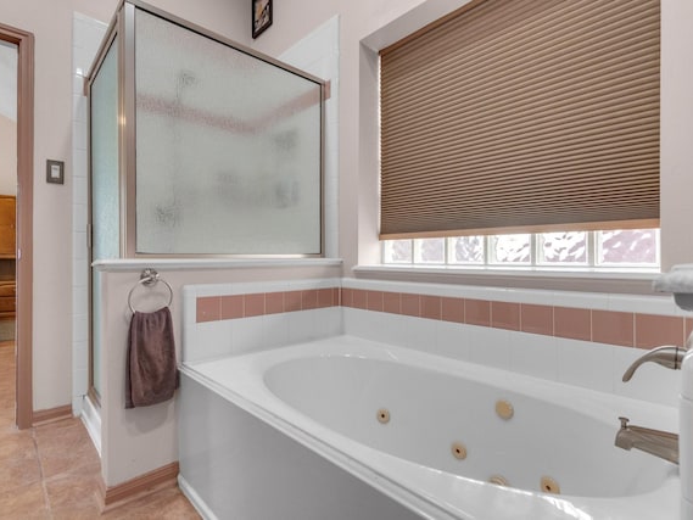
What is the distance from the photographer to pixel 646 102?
1238 millimetres

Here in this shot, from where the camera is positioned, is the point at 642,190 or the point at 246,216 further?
the point at 246,216

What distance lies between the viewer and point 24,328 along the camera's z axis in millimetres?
1839

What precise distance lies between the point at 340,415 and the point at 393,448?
236 mm

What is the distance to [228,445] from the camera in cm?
114

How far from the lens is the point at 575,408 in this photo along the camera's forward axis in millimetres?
1113

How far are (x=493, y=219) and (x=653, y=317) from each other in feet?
2.11

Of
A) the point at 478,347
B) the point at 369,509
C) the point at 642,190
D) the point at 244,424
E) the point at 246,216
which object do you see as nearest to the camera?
the point at 369,509

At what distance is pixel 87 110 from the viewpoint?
198cm

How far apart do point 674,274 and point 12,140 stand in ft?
23.4

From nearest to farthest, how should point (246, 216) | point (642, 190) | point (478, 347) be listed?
point (642, 190), point (478, 347), point (246, 216)

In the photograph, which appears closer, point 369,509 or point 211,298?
point 369,509

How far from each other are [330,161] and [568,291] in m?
1.31

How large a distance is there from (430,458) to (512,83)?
1.46m

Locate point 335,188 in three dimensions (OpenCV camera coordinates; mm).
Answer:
(-63, -389, 2058)

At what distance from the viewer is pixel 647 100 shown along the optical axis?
1236 millimetres

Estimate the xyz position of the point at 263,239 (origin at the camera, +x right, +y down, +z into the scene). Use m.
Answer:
(-0.40, -0.10, 1.81)

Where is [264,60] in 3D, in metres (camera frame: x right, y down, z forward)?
(-0.40, -0.98, 1.86)

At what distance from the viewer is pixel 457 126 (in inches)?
67.3

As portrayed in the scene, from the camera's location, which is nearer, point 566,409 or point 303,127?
point 566,409

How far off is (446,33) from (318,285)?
131 cm

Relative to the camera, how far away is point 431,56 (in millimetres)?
1795

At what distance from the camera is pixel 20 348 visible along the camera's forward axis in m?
1.83
